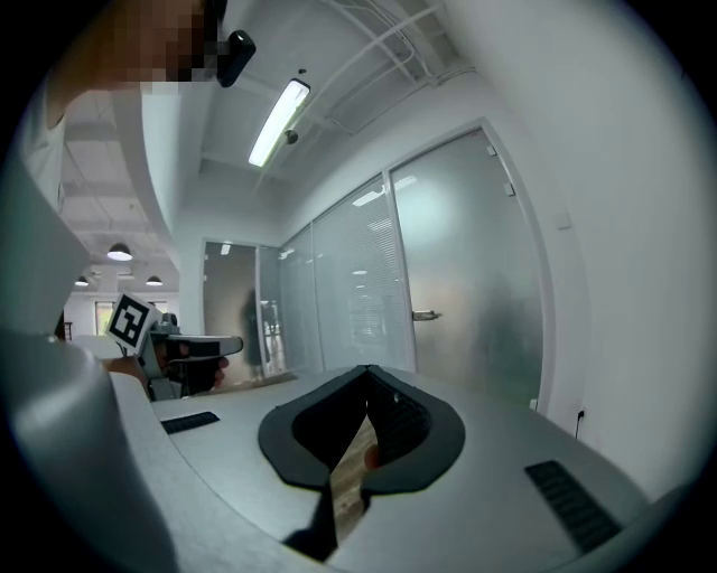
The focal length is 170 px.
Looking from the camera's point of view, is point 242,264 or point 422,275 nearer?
point 422,275

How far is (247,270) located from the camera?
2.407 metres

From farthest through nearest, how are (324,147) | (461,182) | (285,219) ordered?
(285,219) → (324,147) → (461,182)

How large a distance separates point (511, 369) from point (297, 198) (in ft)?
10.311

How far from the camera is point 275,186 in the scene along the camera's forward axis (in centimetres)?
280.7

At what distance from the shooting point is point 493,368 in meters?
0.804

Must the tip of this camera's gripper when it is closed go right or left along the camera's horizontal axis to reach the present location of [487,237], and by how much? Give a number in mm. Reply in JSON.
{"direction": "right", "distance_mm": 748}

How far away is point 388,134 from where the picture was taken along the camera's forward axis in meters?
1.291

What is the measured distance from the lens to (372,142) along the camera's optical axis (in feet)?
4.640

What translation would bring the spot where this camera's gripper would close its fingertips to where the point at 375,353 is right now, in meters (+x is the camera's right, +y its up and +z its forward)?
(0.119, -0.551, 1.290)

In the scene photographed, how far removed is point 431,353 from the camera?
108.4 centimetres

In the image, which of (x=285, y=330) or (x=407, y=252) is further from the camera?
(x=285, y=330)

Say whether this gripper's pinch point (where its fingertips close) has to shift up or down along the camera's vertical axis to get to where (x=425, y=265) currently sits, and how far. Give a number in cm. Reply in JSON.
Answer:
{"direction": "up", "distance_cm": 17.6}

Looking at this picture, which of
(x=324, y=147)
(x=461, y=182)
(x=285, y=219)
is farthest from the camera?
(x=285, y=219)

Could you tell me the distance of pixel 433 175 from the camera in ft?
3.499

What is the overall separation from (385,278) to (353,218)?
69.5 centimetres

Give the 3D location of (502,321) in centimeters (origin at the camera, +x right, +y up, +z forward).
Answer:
(79.9, -22.0, 79.6)

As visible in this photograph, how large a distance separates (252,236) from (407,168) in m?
2.566

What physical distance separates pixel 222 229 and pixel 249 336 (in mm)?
1735

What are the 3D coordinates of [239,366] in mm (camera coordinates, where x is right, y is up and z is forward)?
(-1887, -1271, 2088)

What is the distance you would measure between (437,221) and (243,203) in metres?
3.043

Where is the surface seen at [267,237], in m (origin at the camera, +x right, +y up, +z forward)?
(-1.666, 0.796, 2.663)

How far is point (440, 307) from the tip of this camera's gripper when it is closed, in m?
1.091

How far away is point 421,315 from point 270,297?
2442 mm

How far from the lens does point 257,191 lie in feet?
8.409

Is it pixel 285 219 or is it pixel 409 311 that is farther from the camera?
pixel 285 219

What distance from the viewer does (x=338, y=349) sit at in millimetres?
1716
